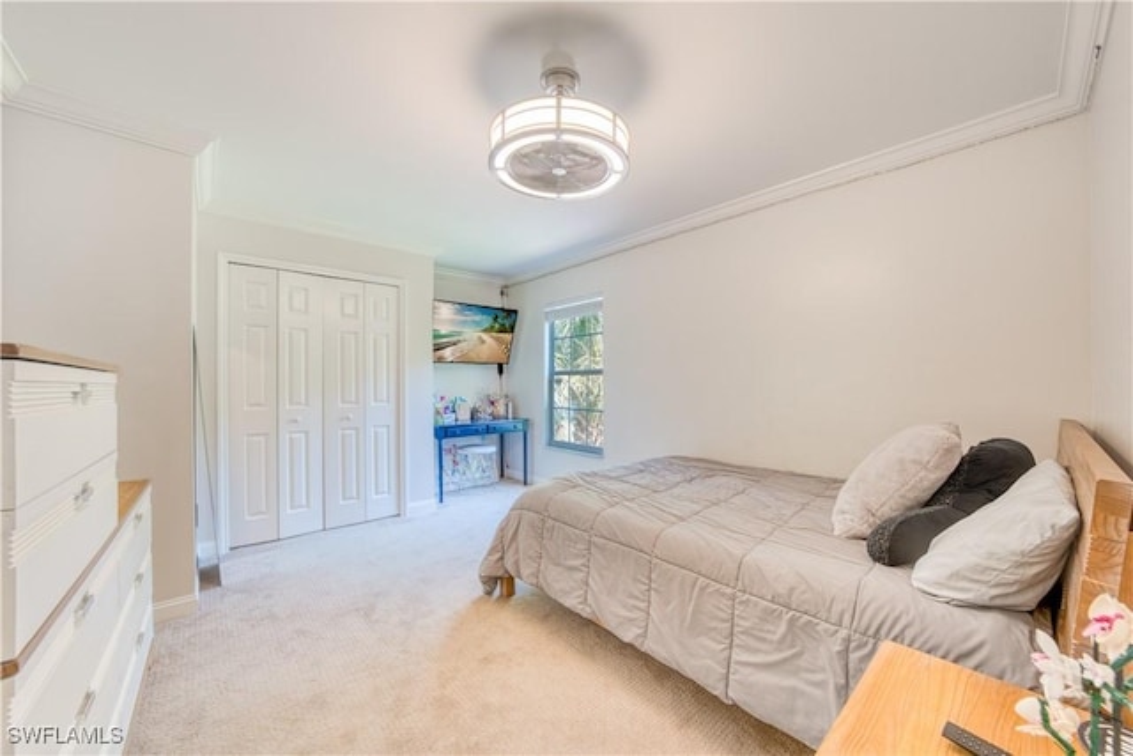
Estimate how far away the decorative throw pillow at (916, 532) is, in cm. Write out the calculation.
Edge pixels: (881, 565), (946, 505)
True size ≈ 28.4 cm
Size in pixels = sqrt((946 - 881)^2 + (565 - 505)^2) = 88 px
Focal length ≈ 450 px
Distance = focal length * true size / size in pixels = 450 * 28.4 / 88 = 145.2 cm
